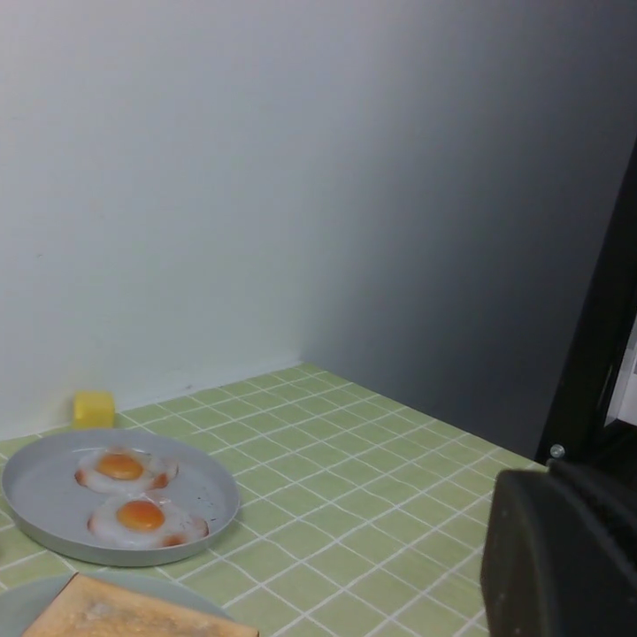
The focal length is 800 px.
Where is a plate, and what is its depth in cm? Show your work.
Position in the image: (51, 501)
Endpoints: (5, 498), (239, 498)
Apparent size = 239 - 5 = 234 px
Real size ~ 19.2 cm
Depth = focal length * real size / apparent size = 800 * 19.2 / 234 = 65.6 cm
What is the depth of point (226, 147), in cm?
82.0
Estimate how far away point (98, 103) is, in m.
0.691
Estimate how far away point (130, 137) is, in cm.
72.7
